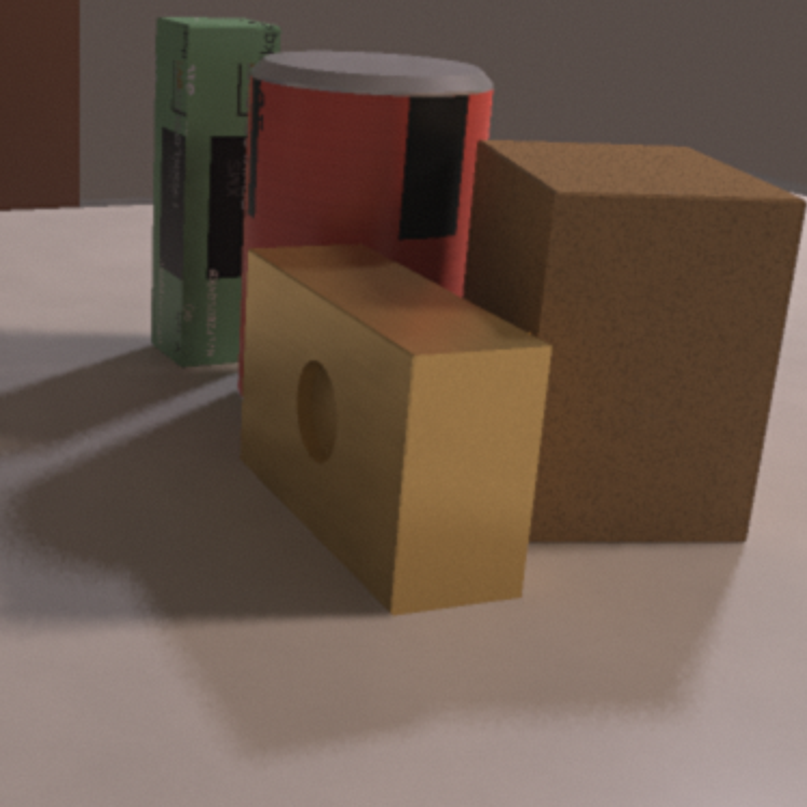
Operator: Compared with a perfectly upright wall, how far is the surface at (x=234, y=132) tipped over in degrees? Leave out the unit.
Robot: 0
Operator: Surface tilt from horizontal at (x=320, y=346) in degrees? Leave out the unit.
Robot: 90
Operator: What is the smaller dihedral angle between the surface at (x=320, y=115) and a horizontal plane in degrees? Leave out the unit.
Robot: 90
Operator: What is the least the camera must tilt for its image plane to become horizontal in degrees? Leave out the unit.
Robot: 72
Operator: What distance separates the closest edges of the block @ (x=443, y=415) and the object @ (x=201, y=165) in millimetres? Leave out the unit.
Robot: 89
